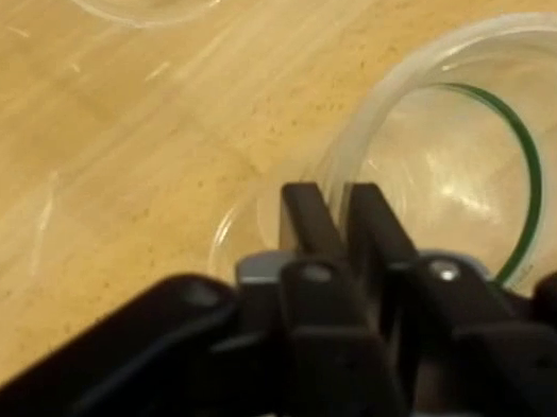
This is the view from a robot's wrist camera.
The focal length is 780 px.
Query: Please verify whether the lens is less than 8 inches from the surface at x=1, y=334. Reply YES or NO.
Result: NO
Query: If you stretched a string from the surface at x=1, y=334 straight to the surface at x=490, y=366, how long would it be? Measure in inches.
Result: ~14.9 inches
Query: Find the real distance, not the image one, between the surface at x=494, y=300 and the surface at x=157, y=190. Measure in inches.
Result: ~13.0 inches
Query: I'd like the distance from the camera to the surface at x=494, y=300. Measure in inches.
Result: ~4.8 inches
